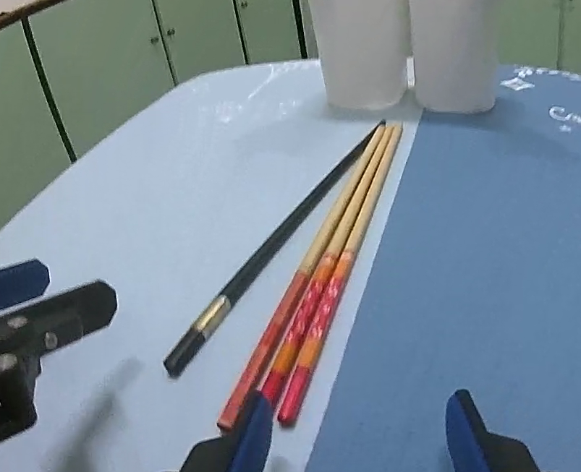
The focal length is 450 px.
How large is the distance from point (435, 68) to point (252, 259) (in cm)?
21.7

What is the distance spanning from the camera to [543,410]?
122mm

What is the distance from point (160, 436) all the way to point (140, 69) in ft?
5.360

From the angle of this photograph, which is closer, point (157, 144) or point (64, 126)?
point (157, 144)

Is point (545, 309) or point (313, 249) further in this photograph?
point (313, 249)

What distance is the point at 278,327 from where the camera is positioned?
173mm

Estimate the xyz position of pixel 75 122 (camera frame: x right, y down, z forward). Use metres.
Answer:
(-0.763, -0.414, 1.403)

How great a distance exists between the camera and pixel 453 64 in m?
0.305

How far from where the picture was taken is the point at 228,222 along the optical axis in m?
0.254

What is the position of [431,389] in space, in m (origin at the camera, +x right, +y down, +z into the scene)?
(0.048, 0.053, 0.141)

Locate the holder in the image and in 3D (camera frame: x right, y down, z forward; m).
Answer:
(403,33), at (0.081, -0.161, 0.314)

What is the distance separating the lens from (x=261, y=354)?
0.163 meters

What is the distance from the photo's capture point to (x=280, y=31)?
209.6 centimetres

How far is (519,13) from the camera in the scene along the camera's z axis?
1497mm

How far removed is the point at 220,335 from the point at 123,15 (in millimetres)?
1597

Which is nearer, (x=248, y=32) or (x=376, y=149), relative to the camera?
(x=376, y=149)

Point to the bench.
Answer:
(574,290)

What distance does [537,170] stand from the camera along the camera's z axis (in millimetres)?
239

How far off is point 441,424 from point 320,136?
241 millimetres
